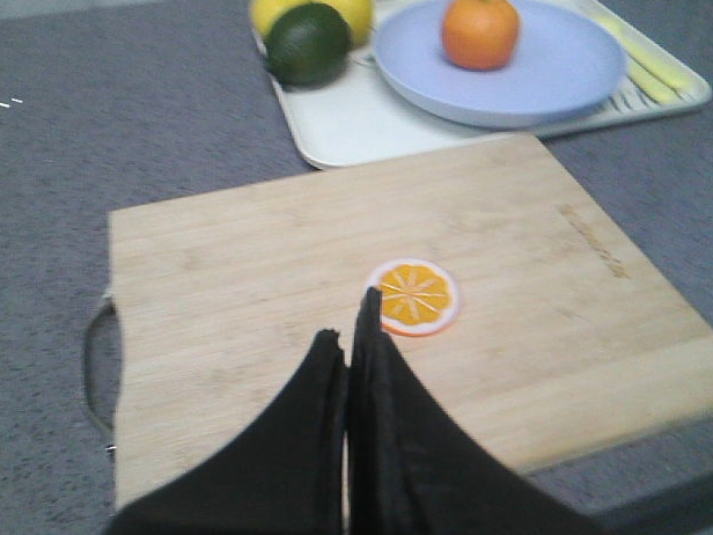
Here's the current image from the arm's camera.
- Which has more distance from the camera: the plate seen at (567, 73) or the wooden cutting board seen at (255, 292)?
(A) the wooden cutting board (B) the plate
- B
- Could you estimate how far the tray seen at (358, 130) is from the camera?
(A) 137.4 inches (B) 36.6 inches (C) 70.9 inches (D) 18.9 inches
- D
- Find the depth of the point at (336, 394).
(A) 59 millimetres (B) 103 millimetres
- B
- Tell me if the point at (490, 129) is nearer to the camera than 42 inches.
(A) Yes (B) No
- A
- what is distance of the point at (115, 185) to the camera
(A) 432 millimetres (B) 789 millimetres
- A
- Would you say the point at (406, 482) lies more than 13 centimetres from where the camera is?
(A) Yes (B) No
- B
